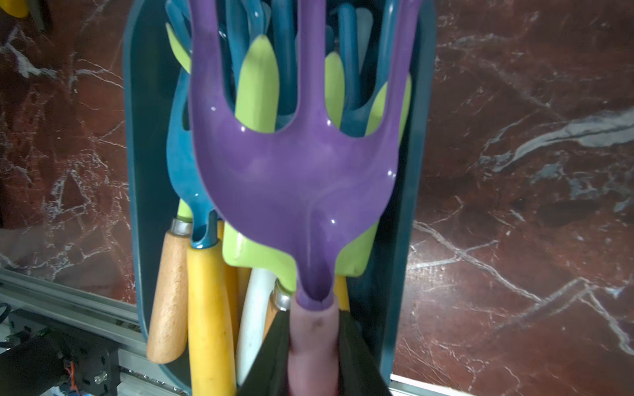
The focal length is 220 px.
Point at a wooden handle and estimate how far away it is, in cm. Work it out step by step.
Position in the image: (168, 322)
Opposite edges: (163, 363), (182, 236)
Span in the image = sqrt((182 - 163)^2 + (363 - 236)^2) = 128 px
True span ≈ 7.8 cm
Depth = focal length * true span / span in the image = 220 * 7.8 / 128 = 13.4 cm
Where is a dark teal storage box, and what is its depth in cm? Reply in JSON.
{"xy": [150, 65], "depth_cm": 13.7}
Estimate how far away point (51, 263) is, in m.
0.290
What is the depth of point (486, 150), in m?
0.142
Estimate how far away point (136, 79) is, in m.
0.132
